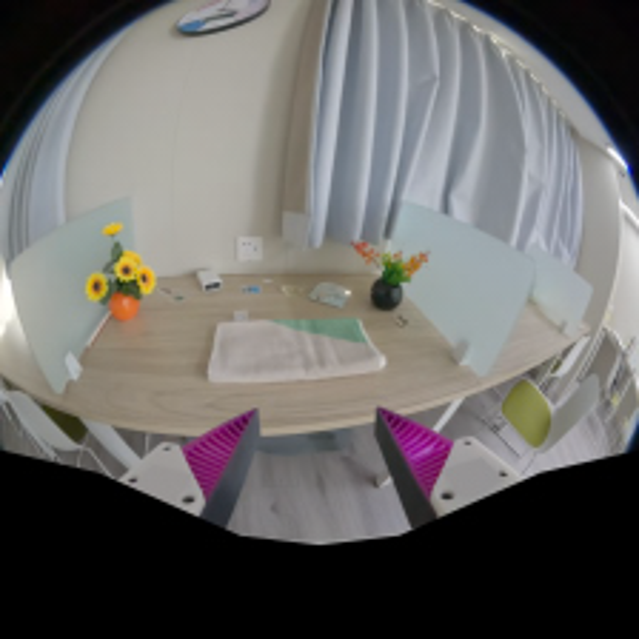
est. distance the surface at (269,329) to the pale grey-white towel near (295,349) (cm) = 9.0
distance from camera to the surface at (455,455) (cm) = 8.4
the surface at (149,186) camera distance (cm) = 59.1
